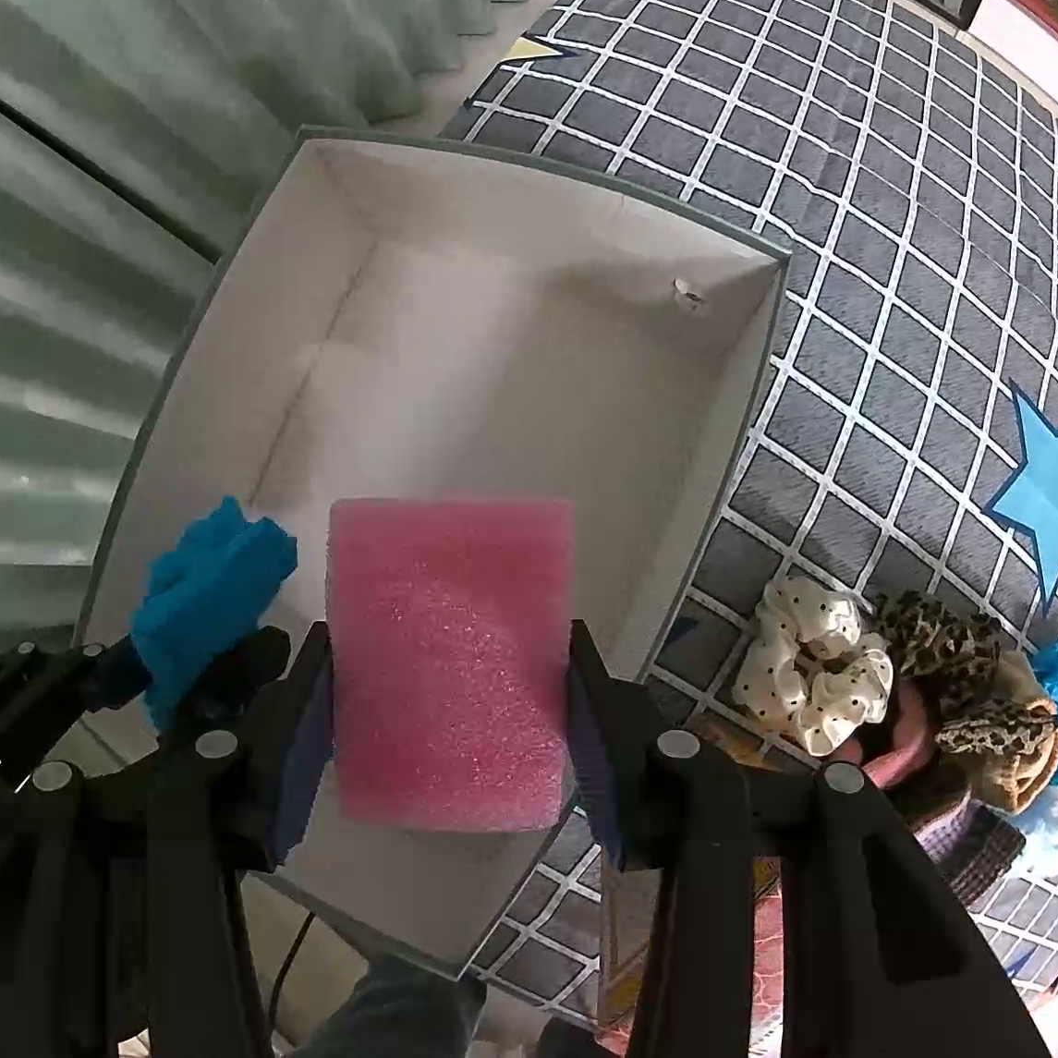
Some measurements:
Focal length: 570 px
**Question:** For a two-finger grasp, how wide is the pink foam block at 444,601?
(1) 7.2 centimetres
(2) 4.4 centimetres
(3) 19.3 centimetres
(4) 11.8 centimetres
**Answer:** (2)

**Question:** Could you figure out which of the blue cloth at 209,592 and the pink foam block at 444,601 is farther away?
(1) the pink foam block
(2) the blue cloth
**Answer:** (2)

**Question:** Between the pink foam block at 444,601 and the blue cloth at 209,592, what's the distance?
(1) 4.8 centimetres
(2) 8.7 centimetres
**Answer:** (2)

